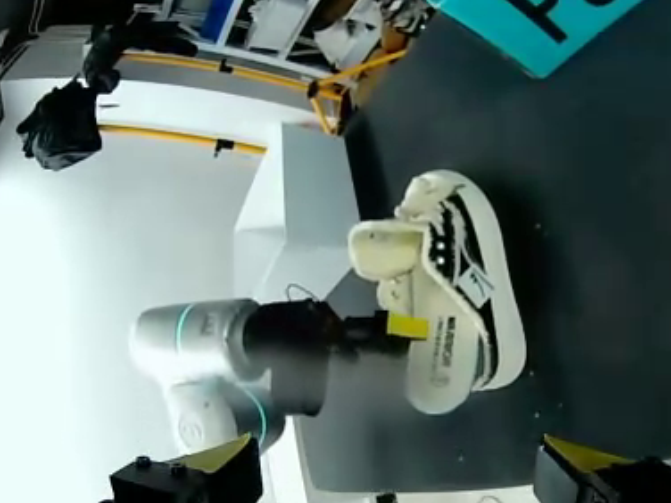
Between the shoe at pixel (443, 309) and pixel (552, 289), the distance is 10.7 cm.
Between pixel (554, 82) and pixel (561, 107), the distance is 3.6 cm.
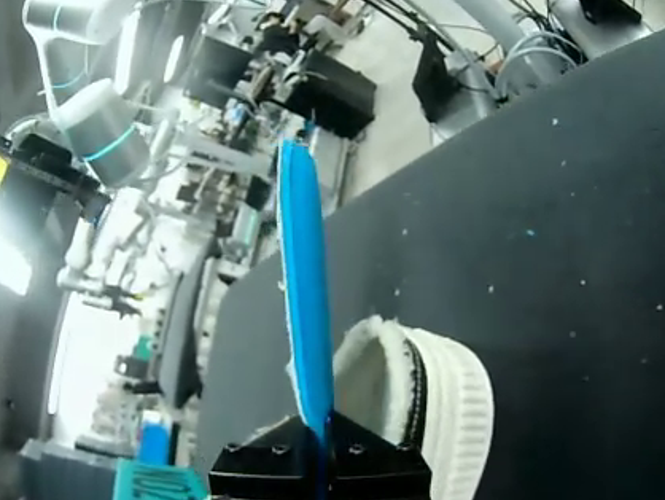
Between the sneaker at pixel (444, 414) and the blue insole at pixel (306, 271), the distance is 7.0 cm.
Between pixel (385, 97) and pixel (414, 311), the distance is 214.2 cm.
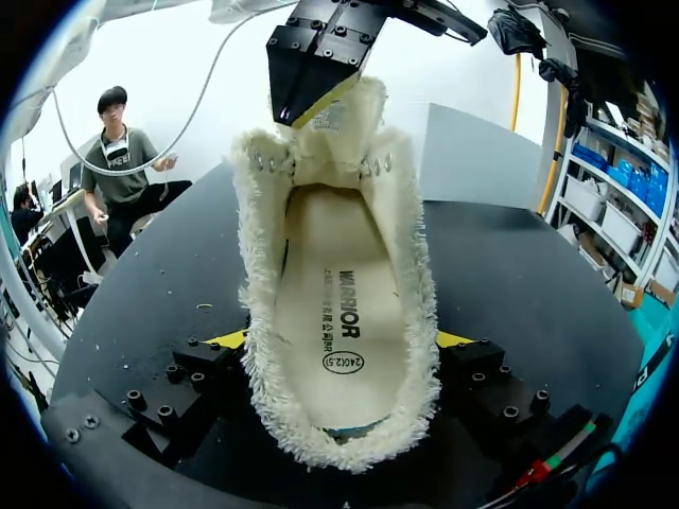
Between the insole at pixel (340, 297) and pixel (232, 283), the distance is 8.6 cm.
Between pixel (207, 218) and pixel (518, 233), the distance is 41.8 cm.
